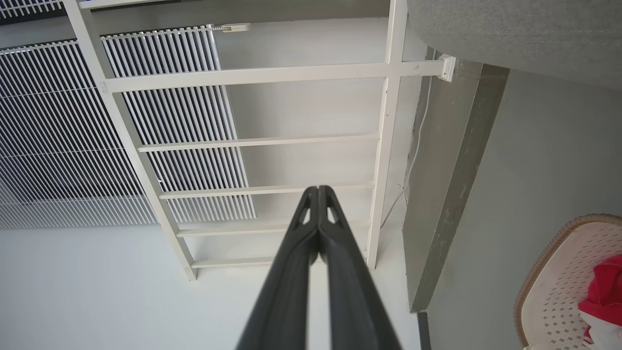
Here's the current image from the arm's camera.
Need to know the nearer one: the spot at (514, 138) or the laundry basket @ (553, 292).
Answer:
the laundry basket @ (553, 292)
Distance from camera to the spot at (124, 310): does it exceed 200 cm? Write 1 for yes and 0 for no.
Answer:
0
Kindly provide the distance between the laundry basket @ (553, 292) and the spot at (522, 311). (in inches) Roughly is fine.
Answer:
2 in
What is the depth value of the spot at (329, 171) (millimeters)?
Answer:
1100 mm
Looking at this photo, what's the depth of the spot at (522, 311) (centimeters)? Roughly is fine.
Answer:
38 cm
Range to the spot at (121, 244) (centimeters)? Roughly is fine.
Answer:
115 cm
